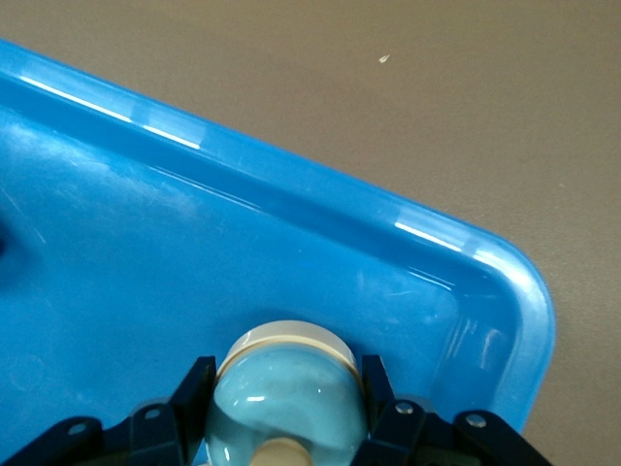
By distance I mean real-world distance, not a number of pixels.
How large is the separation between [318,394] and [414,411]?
30 mm

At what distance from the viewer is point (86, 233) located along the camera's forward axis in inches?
6.73

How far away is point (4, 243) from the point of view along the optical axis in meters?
0.173

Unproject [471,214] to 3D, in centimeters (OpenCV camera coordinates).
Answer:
(7.1, -0.9, 16.7)

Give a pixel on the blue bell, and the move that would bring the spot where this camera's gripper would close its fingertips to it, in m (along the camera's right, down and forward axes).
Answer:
(287, 398), offset (0.003, -0.008, -0.045)

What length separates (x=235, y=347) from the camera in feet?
0.450

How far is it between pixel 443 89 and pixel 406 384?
0.132 meters

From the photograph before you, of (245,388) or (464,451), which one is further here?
(245,388)

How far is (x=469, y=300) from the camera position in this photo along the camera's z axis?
15.6cm

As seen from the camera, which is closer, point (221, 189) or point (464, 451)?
point (464, 451)

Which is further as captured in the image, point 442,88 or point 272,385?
point 442,88

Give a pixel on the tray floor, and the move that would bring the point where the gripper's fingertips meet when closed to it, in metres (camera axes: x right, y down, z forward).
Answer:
[146, 291], offset (-0.065, -0.034, 0.006)

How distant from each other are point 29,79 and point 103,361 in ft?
0.397

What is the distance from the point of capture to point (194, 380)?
0.135 m

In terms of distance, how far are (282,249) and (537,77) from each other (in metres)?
0.138

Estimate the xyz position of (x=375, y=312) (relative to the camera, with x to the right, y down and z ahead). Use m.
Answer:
(0.027, 0.034, 0.165)

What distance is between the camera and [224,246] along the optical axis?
6.62 inches

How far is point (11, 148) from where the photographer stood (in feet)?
0.567

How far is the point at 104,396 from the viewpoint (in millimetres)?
169
